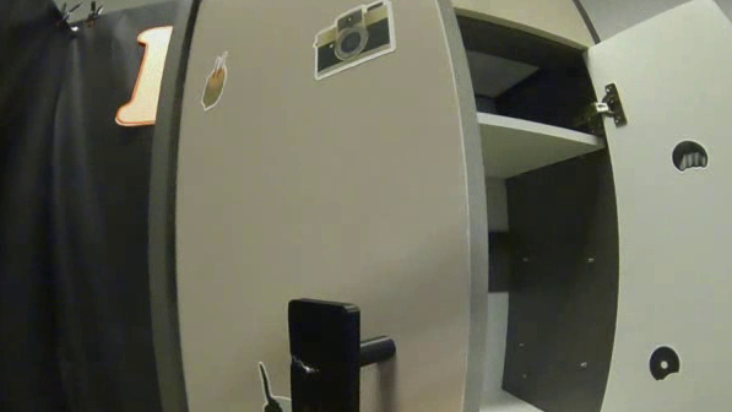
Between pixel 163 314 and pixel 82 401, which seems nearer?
pixel 163 314

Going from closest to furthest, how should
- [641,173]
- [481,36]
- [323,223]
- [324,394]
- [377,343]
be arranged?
[324,394] → [377,343] → [323,223] → [641,173] → [481,36]

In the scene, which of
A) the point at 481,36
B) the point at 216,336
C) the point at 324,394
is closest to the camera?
the point at 324,394

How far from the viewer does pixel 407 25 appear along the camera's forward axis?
0.487 ft

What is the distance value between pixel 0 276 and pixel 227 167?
1.933ft

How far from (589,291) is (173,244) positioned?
496mm

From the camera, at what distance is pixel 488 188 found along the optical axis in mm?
708

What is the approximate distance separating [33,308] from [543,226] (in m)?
0.91

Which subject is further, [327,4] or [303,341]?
[327,4]

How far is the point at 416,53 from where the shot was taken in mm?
145

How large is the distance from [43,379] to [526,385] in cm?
90.2

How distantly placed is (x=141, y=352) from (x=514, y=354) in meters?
0.73

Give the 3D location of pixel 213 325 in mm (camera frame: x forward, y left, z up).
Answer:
(225, 97, -84)

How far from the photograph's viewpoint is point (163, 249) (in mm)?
270

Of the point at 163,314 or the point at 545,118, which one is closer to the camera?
the point at 163,314

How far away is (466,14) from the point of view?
40.7 centimetres

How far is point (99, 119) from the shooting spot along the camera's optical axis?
688mm

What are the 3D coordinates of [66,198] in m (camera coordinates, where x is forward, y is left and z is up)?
(0.638, 0.604, 0.052)

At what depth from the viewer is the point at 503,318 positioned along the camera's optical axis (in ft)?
2.18

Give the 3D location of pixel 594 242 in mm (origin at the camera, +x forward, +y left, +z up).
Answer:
(458, -304, -39)

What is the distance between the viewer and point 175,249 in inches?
10.85

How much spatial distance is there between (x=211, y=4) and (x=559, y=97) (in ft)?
1.53

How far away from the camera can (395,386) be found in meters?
0.12
